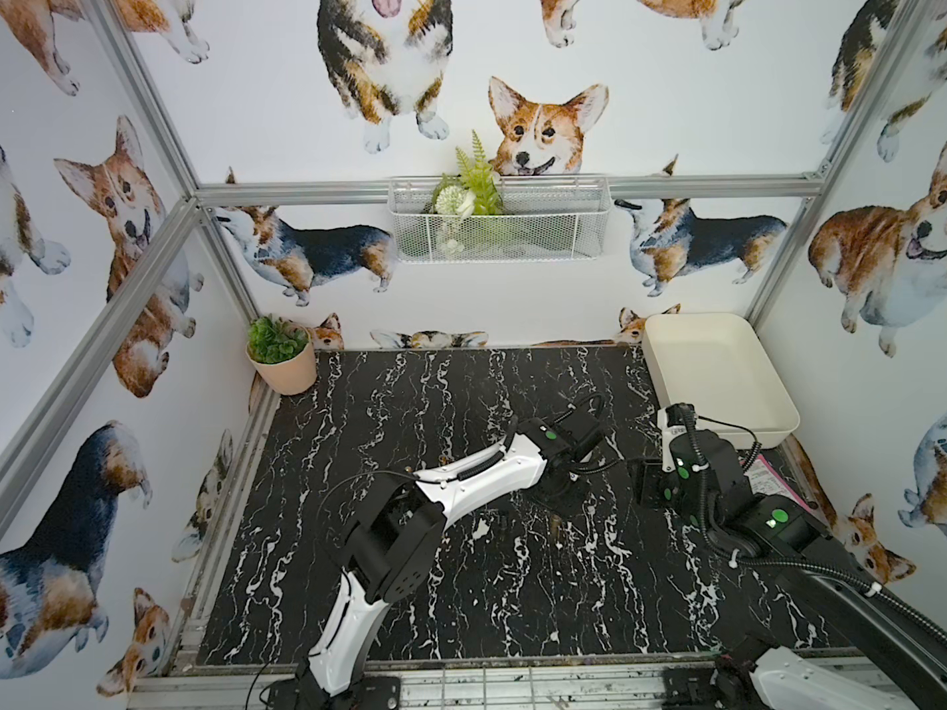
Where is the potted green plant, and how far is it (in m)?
(279, 349), 1.047 m
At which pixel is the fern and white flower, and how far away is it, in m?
(473, 192), 0.831 m
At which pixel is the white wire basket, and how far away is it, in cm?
(564, 217), 85.5 cm
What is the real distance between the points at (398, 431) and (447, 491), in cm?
56.3
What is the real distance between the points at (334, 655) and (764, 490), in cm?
83.5
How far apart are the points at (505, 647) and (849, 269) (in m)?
0.917
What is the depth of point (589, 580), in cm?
87.6
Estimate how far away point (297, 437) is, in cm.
108.2
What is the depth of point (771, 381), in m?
1.097
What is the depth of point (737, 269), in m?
1.121
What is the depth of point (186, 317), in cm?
92.6
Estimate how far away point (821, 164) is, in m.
0.934
